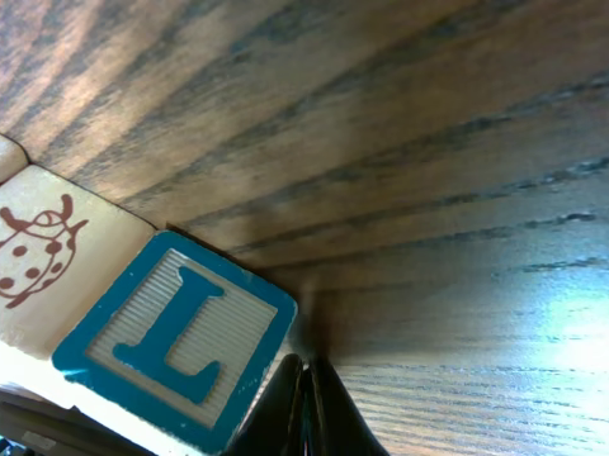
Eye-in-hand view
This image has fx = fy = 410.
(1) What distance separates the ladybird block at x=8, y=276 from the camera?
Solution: 7.5cm.
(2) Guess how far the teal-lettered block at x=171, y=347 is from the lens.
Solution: 7.4cm.
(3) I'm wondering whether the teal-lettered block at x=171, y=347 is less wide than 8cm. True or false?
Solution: True.
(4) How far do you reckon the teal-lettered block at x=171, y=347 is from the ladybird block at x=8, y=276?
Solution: 3.3cm.
